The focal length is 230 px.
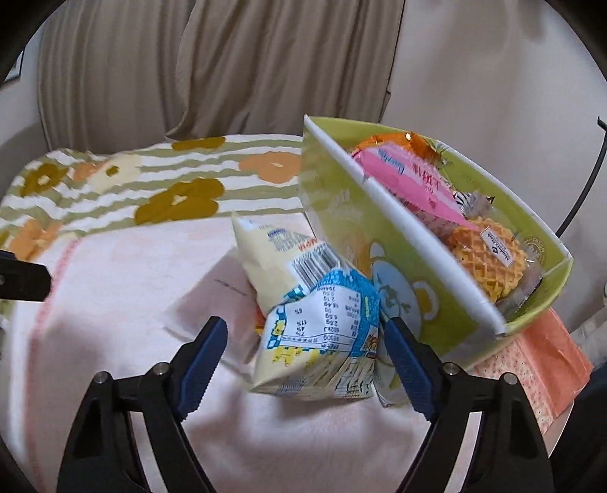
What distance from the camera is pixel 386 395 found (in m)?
0.142

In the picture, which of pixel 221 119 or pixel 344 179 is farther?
pixel 221 119

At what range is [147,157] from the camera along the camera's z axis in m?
0.746

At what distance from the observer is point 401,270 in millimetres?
118

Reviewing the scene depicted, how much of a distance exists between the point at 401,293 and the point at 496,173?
868 mm

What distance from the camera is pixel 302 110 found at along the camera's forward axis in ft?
3.766

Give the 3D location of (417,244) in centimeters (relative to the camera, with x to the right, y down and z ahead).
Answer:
(5.4, -0.7, 10.2)

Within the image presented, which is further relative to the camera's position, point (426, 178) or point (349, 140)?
point (349, 140)

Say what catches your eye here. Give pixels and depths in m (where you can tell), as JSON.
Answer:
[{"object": "cloth", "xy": [114, 303]}, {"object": "pale yellow bag", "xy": [315, 330], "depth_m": 0.103}, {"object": "green snack box", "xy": [342, 212], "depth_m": 0.182}]

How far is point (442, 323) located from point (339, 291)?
54 mm

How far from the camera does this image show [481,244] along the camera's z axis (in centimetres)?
17.7

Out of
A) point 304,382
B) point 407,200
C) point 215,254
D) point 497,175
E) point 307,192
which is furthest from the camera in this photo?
point 497,175

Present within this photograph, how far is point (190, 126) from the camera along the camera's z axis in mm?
1008

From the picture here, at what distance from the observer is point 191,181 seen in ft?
2.216

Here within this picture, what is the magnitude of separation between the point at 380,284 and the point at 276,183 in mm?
655

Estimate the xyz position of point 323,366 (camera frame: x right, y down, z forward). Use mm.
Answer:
(9, 51, 103)

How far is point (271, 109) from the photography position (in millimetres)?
1097

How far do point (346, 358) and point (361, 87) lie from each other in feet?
4.694
